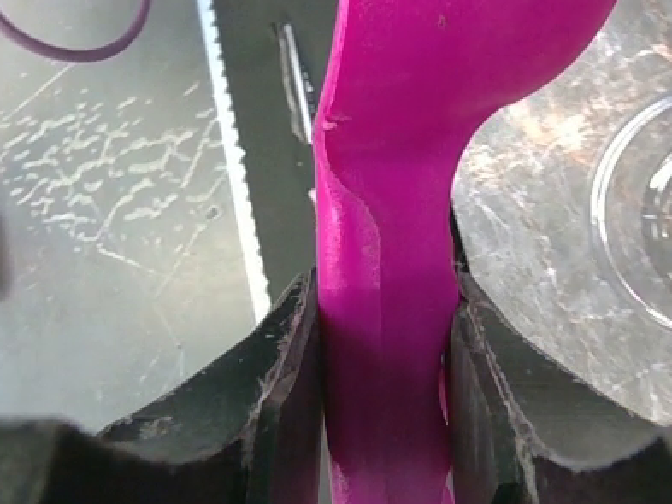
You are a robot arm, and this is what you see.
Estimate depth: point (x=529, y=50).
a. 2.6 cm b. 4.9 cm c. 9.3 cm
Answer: c
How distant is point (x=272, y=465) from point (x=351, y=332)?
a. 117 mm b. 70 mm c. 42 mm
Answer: c
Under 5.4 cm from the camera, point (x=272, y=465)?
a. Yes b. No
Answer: b
